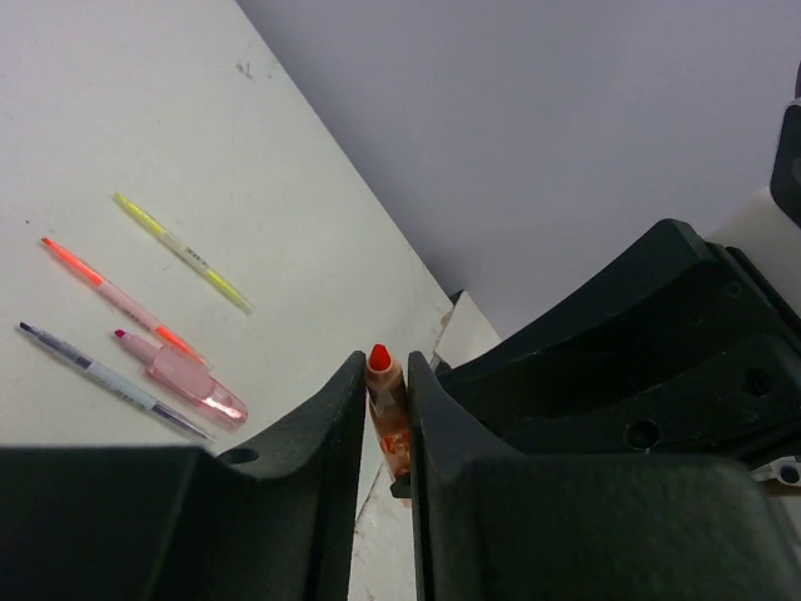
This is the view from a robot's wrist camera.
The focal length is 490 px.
Operator: What's the z-distance of the yellow pen from the camera?
Robot: The camera is 415 millimeters from the yellow pen.
Operator: I'd like the real length of the pink marker near (170,368), please.
Robot: Around 114 millimeters, longest side.
Operator: Not the pixel distance, the real one: how far is the orange marker near (102,284) from the pink marker near (170,368)?
Robot: Just about 76 millimeters.
Operator: How wide is the pink marker near (170,368), so I know how far to open the claw?
Robot: Looks like 26 millimeters.
